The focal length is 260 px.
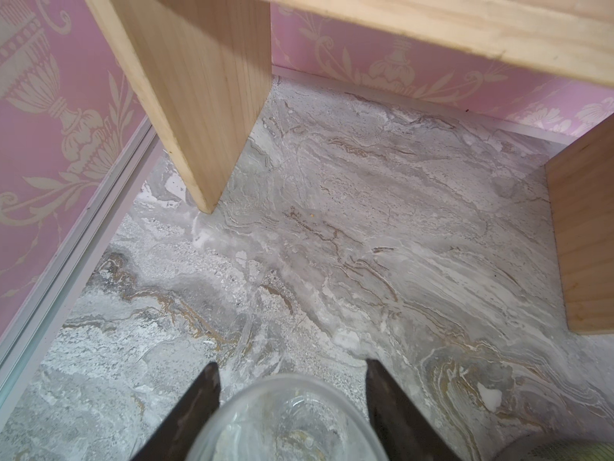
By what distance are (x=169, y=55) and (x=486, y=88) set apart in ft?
1.32

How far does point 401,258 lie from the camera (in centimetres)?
27.6

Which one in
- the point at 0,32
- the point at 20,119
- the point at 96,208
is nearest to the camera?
the point at 0,32

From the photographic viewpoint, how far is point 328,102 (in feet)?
1.16

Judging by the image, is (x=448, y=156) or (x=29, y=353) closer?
(x=29, y=353)

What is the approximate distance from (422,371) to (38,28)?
1.471 ft

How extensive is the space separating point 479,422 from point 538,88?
38.2cm

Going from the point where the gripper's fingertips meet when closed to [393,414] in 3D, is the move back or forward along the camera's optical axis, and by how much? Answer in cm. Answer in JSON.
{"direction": "back", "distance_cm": 2.4}

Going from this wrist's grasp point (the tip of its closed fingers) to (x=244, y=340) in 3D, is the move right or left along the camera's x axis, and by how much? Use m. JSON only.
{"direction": "left", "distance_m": 0.052}

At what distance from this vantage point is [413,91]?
0.39 meters

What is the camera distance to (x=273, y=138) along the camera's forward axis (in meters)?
0.32

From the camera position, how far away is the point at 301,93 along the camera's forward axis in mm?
357

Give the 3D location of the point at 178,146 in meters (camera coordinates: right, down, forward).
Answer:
(-0.094, -0.057, 0.183)

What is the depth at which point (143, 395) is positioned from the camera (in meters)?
0.20

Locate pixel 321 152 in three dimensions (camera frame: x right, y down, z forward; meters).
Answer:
(0.017, -0.091, 0.321)

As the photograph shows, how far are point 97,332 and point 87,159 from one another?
0.652ft

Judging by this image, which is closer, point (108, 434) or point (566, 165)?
point (108, 434)

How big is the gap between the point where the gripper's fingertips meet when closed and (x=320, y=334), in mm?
149

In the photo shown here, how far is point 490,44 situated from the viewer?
8.5cm

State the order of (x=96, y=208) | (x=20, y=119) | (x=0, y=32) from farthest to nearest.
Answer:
(x=96, y=208), (x=20, y=119), (x=0, y=32)

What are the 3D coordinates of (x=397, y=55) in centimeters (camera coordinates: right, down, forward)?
(12.2, -22.2, 35.3)

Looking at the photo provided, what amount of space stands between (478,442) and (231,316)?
0.746 feet

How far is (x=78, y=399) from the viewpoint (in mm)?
199

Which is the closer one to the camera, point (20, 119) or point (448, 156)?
point (20, 119)

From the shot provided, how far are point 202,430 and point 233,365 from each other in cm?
15.8

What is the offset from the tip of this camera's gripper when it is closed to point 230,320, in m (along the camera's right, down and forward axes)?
(-0.066, 0.028, 0.138)

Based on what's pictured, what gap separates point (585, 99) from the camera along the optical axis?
13.79 inches
